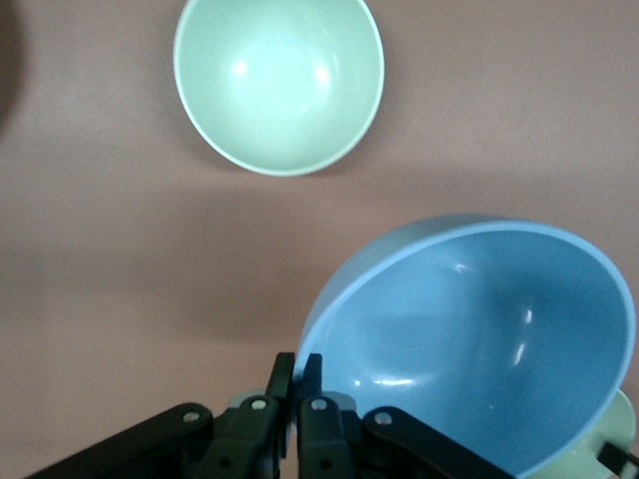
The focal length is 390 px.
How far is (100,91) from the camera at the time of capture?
0.292 meters

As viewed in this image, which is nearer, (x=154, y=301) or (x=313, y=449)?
(x=313, y=449)

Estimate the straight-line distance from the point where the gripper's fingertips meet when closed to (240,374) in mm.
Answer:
218

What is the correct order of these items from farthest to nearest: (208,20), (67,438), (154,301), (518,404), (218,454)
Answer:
(67,438)
(154,301)
(208,20)
(518,404)
(218,454)

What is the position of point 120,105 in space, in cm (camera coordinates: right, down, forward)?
(-15.6, -10.7, 29.5)

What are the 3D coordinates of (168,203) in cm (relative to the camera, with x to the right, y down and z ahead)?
(-12.7, -3.3, 31.7)

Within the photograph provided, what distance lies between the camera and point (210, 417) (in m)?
0.113

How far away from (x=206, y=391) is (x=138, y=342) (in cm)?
7.8

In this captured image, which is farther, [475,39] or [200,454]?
[475,39]

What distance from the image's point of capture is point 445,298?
184 mm

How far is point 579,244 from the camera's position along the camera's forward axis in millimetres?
127

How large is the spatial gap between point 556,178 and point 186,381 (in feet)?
1.267

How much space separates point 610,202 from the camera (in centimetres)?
35.6

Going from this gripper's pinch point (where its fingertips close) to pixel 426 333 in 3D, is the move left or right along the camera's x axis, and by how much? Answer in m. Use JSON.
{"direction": "right", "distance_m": 0.062}

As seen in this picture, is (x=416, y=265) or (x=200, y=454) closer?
(x=200, y=454)

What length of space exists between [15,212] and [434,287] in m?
0.327

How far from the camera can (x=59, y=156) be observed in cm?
30.0

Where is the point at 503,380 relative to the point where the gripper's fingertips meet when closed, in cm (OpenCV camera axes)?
(9.6, 0.3, 1.8)

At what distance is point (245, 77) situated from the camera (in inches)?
11.28

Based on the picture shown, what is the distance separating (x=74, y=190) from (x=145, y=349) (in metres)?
0.149

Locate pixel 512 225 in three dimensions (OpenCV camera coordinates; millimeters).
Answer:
(58, -6, 119)

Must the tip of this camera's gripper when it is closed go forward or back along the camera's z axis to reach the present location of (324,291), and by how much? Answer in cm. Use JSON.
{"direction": "back", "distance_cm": 2.0}

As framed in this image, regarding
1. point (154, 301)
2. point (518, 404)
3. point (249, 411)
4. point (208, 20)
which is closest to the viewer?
point (249, 411)

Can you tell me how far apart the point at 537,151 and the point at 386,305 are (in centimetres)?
24.7

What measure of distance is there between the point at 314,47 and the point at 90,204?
21.6 cm

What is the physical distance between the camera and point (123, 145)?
0.303 m

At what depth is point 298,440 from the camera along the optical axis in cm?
10.3
